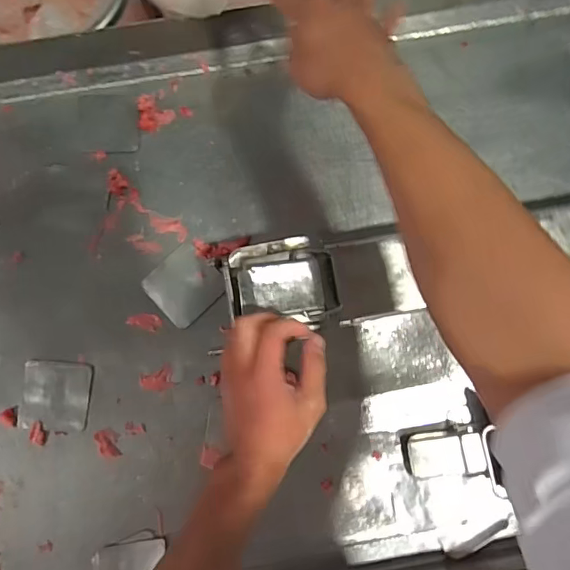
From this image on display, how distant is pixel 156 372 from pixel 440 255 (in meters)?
0.447

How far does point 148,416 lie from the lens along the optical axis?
2.113ft

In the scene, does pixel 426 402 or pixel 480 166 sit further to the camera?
pixel 426 402

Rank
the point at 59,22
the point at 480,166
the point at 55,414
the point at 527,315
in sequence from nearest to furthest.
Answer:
1. the point at 527,315
2. the point at 480,166
3. the point at 55,414
4. the point at 59,22

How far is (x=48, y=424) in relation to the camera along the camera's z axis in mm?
635

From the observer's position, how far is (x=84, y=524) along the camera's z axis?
2.052 ft

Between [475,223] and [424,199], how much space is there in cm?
3.6

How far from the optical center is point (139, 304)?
661mm

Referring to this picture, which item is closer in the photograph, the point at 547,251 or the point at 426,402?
the point at 547,251

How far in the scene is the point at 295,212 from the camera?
0.669 metres

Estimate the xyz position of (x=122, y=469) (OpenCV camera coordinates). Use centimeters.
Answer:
(-20.6, 23.3, 63.1)

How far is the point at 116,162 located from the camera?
67.9 centimetres

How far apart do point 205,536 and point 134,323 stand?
0.338m

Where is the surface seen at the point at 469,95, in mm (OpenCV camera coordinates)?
(251, -259, 681)

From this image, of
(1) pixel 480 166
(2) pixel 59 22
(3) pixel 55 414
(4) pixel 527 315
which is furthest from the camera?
(2) pixel 59 22

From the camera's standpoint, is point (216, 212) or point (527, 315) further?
point (216, 212)

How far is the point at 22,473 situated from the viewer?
63.0 cm

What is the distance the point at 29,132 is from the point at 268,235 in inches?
13.92

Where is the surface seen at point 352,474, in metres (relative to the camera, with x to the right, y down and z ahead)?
(0.087, 0.245, 0.645)

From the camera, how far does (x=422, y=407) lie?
64.1cm

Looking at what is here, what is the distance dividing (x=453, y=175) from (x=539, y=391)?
139 millimetres

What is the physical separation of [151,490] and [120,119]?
489 mm

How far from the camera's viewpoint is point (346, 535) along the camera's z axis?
0.633m
